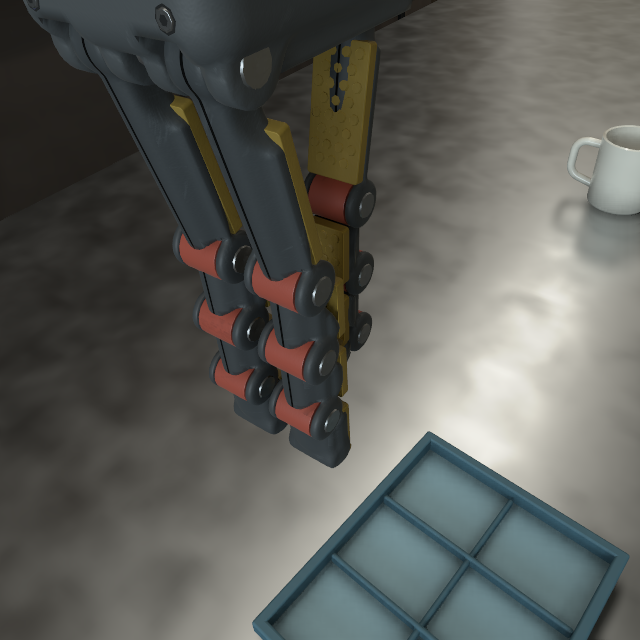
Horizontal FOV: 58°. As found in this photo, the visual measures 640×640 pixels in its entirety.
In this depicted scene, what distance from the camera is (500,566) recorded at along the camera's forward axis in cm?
41.3

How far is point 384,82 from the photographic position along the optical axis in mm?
1181

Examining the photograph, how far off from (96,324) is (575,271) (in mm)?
560

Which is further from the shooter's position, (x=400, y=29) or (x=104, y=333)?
(x=400, y=29)

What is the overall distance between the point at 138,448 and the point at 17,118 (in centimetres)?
166.6

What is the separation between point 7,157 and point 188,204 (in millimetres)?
1982

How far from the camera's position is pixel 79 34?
10.8 cm

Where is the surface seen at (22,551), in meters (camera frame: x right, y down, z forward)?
(-0.233, 0.181, 0.451)

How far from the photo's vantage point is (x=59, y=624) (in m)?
0.41

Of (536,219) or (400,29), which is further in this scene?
(400,29)

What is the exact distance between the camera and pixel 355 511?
436 millimetres

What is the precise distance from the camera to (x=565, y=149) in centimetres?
92.2

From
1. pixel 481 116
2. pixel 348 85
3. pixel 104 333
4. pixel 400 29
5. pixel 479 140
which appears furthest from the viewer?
pixel 400 29

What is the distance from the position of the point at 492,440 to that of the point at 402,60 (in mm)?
1028

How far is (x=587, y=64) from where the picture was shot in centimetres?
120.8

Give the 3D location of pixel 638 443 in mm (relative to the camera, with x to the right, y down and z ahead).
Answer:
(276, 107, 500)

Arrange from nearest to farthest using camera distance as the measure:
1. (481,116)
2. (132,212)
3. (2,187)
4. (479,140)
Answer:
(132,212) < (479,140) < (481,116) < (2,187)

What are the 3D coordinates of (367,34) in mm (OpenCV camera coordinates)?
(12, -75, 151)

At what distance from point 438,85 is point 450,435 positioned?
867mm

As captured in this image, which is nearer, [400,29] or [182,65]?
[182,65]

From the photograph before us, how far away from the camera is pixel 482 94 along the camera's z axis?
3.641ft

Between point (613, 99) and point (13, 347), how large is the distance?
3.512 feet

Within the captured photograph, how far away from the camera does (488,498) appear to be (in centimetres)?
45.4
